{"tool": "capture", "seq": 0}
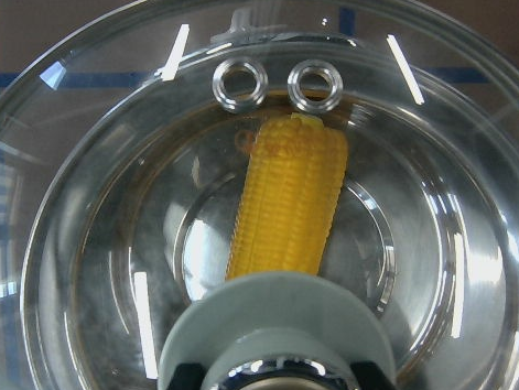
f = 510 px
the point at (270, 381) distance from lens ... 121 mm.
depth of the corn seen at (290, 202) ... 255 mm.
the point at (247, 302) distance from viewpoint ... 143 mm.
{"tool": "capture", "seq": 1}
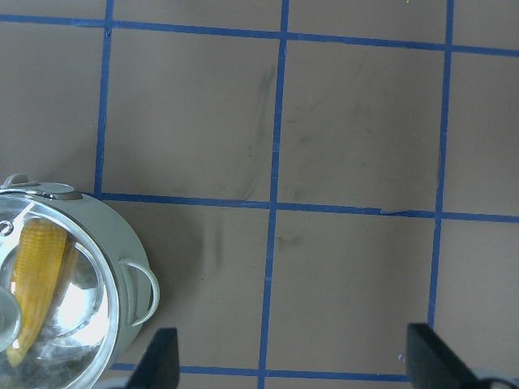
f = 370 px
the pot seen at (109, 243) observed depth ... 414 mm.
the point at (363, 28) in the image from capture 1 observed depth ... 525 mm.
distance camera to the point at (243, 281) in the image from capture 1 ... 528 mm.
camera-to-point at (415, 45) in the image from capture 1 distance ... 529 mm.
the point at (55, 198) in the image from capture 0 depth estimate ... 204 mm.
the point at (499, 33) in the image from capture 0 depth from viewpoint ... 329 mm.
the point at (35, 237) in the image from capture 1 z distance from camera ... 425 mm.
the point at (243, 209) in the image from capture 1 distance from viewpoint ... 526 mm.
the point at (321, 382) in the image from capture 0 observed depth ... 121 mm.
